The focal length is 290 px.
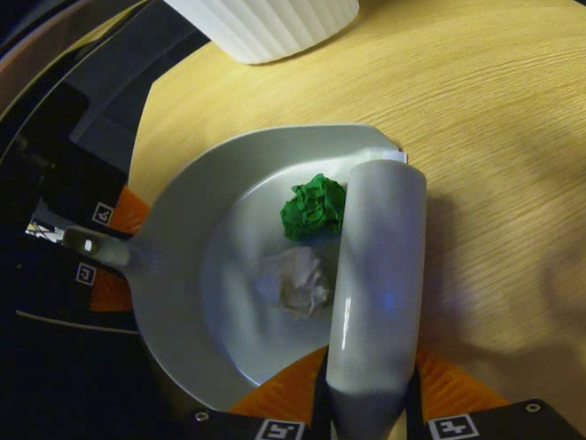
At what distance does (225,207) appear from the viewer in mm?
192

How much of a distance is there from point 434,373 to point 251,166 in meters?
0.16

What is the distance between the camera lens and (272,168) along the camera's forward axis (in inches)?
6.93

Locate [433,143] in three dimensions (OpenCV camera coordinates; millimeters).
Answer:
(78, -51, 142)

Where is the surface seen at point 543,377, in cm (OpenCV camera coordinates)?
(11.6, 9.1, 7.6)

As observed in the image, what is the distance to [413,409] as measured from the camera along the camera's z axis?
0.07m

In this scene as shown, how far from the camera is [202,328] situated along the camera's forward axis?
6.99 inches

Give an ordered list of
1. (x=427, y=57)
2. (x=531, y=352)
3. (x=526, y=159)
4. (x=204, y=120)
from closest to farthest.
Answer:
(x=531, y=352) < (x=526, y=159) < (x=427, y=57) < (x=204, y=120)

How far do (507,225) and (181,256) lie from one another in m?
0.20

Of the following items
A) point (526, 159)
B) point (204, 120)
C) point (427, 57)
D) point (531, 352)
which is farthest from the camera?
point (204, 120)

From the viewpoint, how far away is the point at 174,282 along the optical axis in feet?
0.60

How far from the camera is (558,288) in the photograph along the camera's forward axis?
87 mm

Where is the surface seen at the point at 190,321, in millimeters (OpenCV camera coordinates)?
(-75, 78, 177)

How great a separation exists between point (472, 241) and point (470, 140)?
66 millimetres

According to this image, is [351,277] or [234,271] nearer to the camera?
[351,277]

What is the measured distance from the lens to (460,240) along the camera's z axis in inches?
4.77

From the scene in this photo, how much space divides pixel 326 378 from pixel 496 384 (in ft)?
0.28

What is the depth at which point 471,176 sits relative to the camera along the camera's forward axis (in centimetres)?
12.6

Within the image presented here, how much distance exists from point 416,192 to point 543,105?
12.2 cm

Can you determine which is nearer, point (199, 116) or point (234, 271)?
point (234, 271)

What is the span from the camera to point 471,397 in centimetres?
6.6

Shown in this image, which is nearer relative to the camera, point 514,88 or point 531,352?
point 531,352

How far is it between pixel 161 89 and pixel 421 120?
17.77 inches
